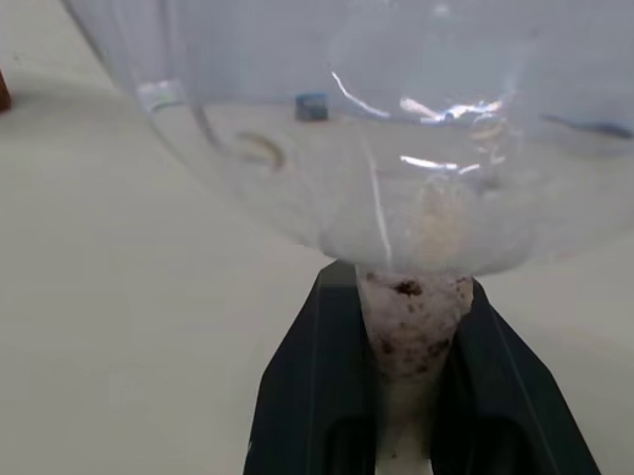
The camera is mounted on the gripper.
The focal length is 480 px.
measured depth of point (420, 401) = 68 millimeters
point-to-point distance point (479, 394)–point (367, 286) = 19 millimeters
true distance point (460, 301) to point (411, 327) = 8 millimeters
